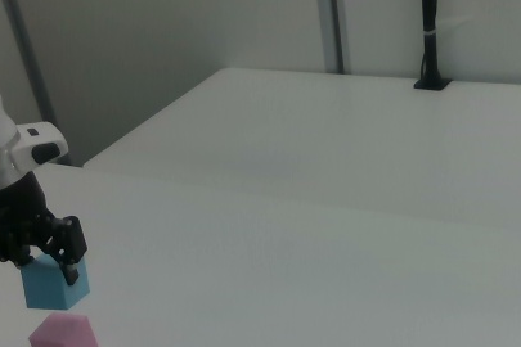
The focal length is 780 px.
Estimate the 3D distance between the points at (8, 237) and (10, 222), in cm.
4.9
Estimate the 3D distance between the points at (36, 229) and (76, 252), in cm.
5.8
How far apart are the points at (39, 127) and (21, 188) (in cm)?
8.1
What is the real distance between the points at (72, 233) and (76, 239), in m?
0.015
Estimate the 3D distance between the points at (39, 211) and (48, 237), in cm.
4.2
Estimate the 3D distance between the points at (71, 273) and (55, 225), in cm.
8.1
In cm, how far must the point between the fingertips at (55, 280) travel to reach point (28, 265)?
4.1
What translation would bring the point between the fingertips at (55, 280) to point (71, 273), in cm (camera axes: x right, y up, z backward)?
3.0, 1.2, 2.8
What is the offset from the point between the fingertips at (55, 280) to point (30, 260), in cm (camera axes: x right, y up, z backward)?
-3.1, 2.8, 1.0
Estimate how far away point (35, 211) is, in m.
0.969
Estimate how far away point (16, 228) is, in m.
0.998
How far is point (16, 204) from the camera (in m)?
0.948
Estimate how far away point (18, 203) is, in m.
0.950
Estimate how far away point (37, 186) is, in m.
0.974
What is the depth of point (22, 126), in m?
0.964
